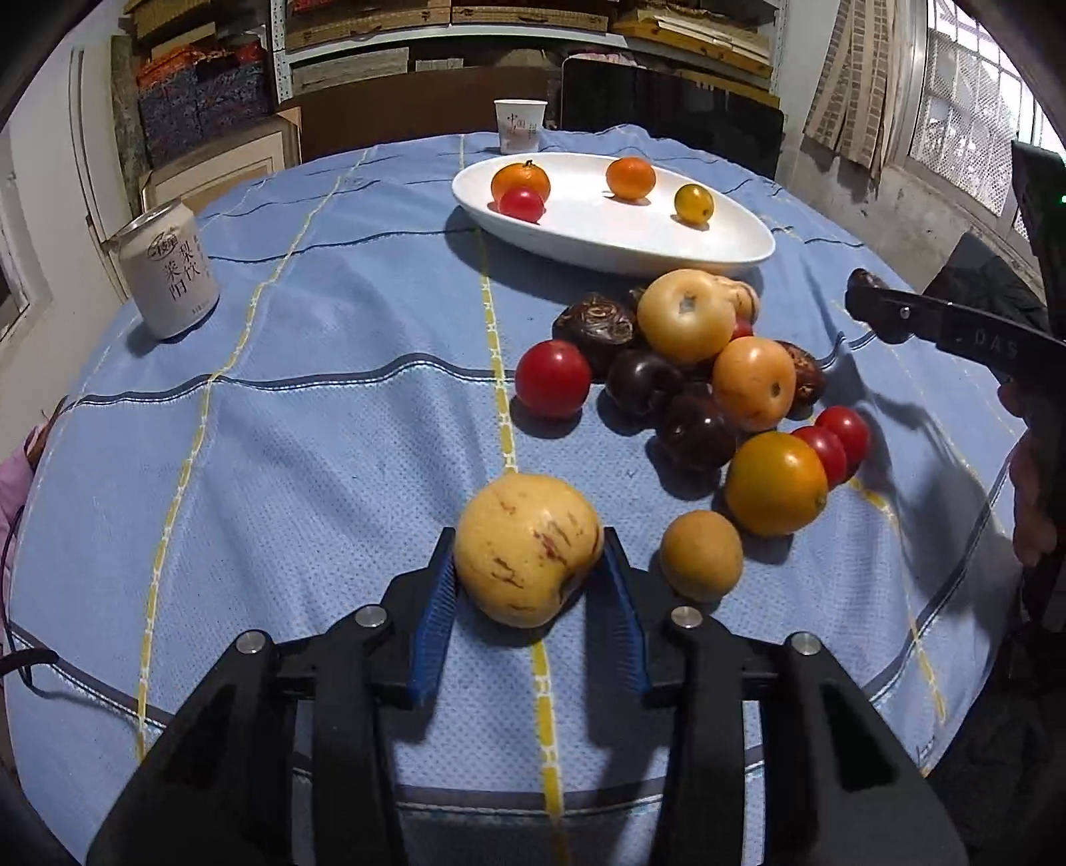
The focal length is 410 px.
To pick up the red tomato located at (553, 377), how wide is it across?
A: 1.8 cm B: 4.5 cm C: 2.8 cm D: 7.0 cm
C
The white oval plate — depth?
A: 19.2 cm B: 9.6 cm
A
